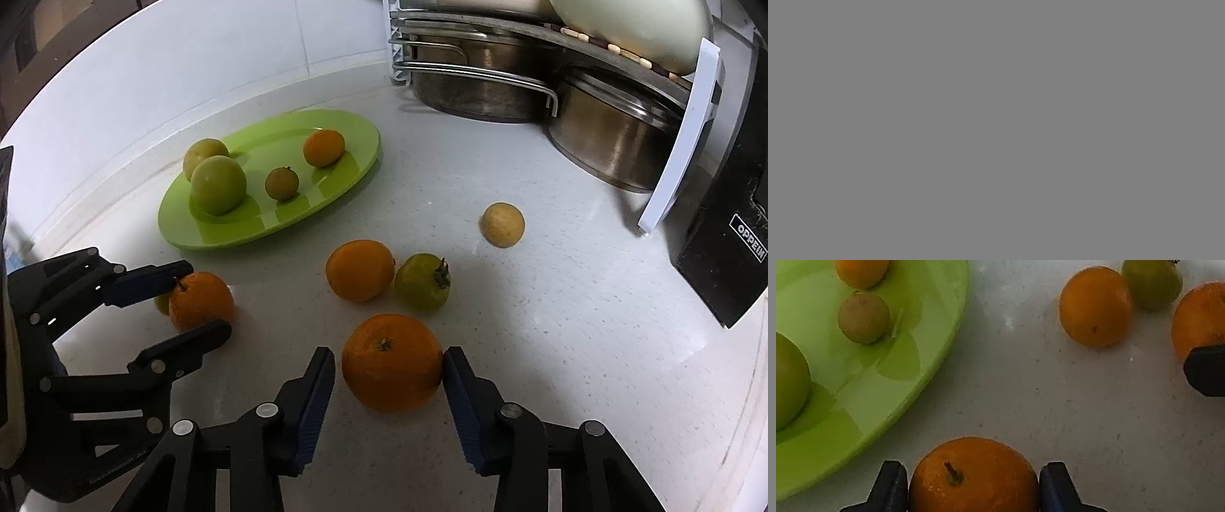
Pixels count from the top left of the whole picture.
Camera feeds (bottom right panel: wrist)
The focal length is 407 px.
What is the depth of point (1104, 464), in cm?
13.7
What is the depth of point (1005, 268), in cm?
22.4
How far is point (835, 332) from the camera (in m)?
0.218
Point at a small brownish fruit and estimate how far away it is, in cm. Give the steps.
Location: (865, 316)
Edges: (844, 334), (885, 302)
Span in pixels = √((885 - 844)² + (334 - 302)²) = 52 px
Physical span ≈ 2.5 cm
Depth = focal length · physical span / span in pixels = 407 · 2.5 / 52 = 19.6 cm
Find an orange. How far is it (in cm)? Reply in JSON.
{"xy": [972, 504], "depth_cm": 10.3}
